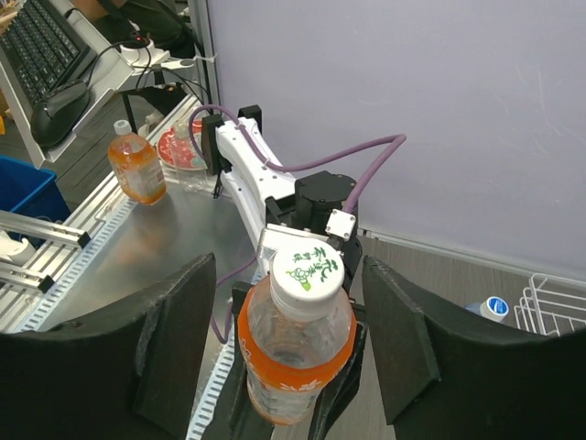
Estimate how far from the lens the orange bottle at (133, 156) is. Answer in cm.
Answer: 76.0
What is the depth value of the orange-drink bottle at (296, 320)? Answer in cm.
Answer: 15.2
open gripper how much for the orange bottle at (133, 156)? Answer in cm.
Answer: 10.0
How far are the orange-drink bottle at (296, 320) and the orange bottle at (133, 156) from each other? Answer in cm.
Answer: 72.1
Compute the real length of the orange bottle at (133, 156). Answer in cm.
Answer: 20.2
